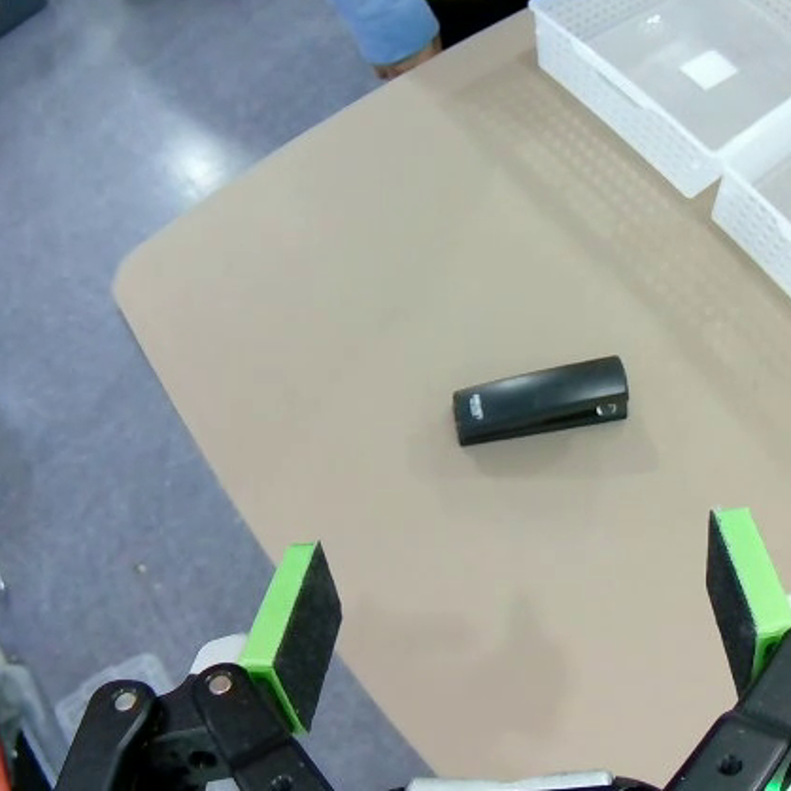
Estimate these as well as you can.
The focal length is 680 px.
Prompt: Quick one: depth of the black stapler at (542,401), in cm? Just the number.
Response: 43.4

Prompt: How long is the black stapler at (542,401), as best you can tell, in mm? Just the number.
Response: 114

